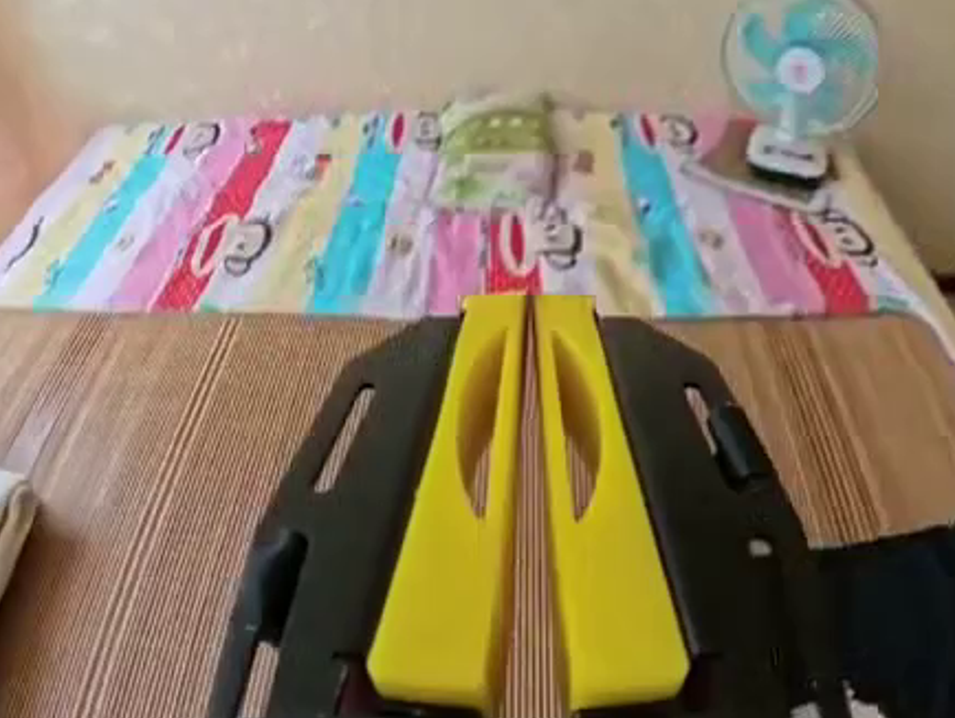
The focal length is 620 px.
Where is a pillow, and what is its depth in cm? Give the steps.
Pixel: (494, 153)
Edge pixels: (438, 153), (555, 153)
Apparent size = 555 − 438 = 117 px
Actual size ≈ 28.0 cm
Distance from the camera = focal length × actual size ÷ apparent size = 620 × 28.0 ÷ 117 = 148.4 cm
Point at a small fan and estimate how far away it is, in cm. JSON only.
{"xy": [802, 56], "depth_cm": 119.5}
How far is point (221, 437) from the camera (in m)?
0.90
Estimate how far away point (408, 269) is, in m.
1.19
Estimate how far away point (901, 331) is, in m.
1.04
